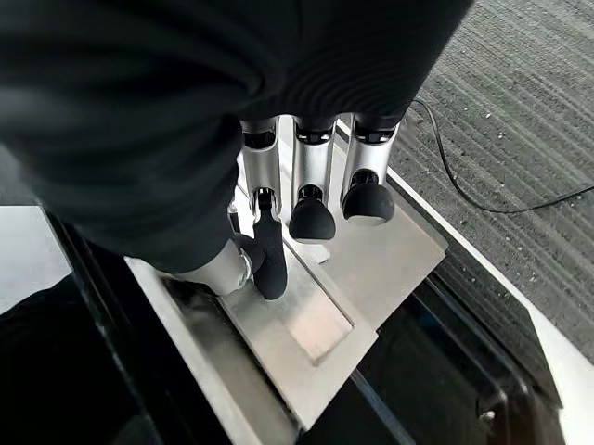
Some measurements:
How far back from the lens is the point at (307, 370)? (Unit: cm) 12.0 cm.
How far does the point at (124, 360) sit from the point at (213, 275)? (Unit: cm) 6.6 cm.
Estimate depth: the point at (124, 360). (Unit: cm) 12.0 cm.
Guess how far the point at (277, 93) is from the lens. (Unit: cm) 7.5 cm.
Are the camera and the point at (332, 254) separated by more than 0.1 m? Yes.
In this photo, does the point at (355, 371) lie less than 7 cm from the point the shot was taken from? No.
